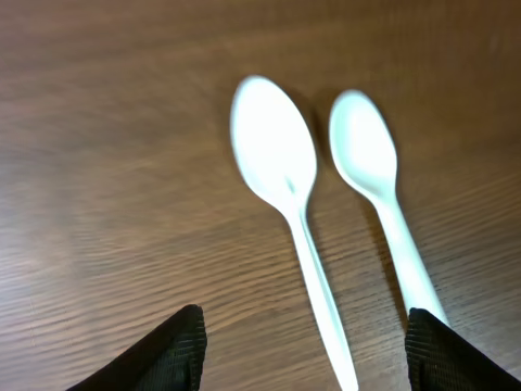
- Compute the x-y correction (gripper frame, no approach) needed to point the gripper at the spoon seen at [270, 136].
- The gripper should go 1.7 centimeters to the left and 2.7 centimeters up.
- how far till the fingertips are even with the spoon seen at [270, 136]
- Looks like 9.2 centimeters.
